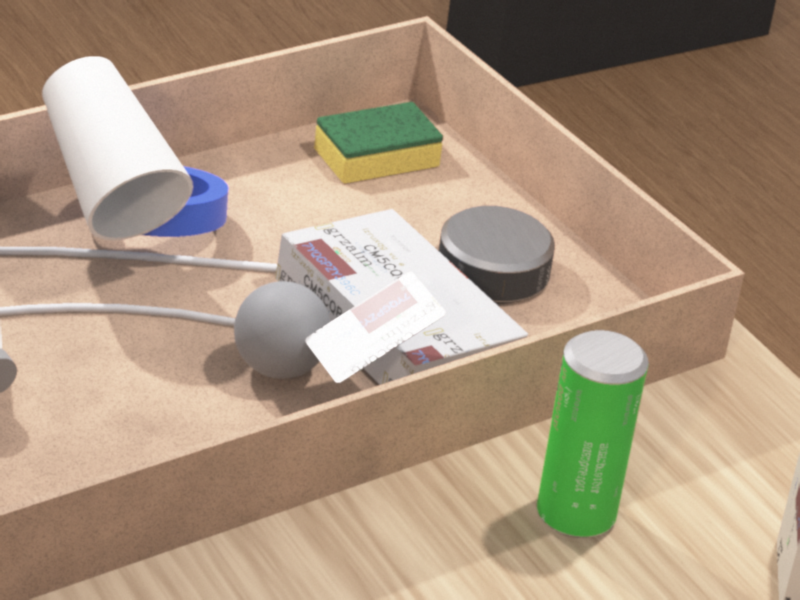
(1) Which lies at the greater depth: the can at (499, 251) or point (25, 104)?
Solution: Point (25, 104)
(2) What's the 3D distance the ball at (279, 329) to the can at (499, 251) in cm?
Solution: Around 21 centimeters
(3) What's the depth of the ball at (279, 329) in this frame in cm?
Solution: Around 159 centimeters
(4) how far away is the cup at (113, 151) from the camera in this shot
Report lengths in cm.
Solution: Around 163 centimeters
